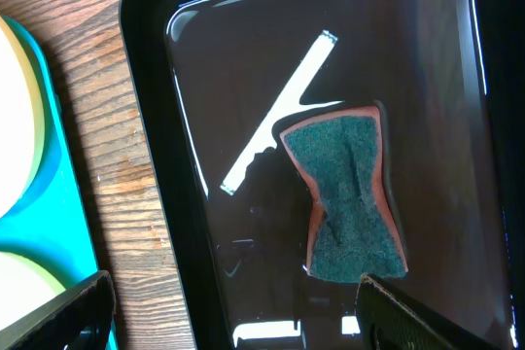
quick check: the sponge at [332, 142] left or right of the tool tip right
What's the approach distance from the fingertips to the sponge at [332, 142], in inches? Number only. 3.2
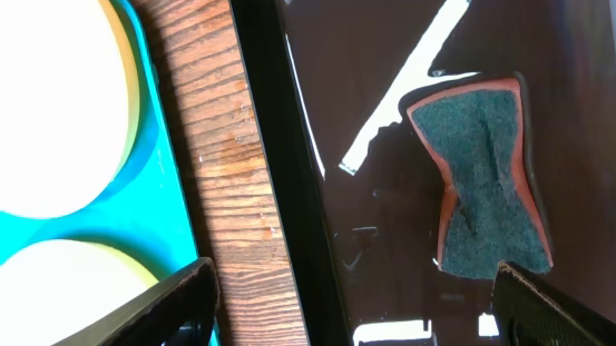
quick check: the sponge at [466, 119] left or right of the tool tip right
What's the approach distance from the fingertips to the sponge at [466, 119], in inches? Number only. 3.2
